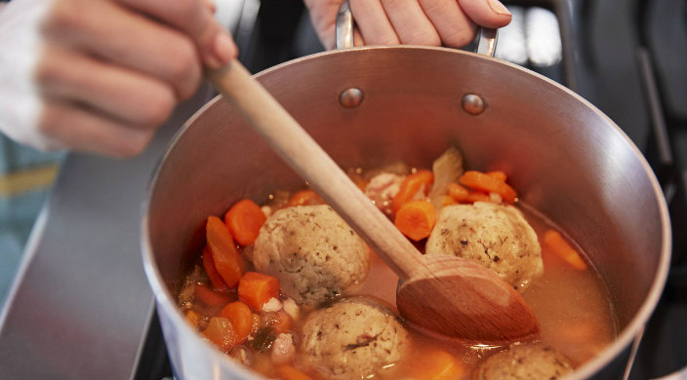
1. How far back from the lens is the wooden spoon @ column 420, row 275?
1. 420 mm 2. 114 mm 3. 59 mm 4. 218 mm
1.
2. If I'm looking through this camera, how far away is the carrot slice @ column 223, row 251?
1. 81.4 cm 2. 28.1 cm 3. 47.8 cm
3.
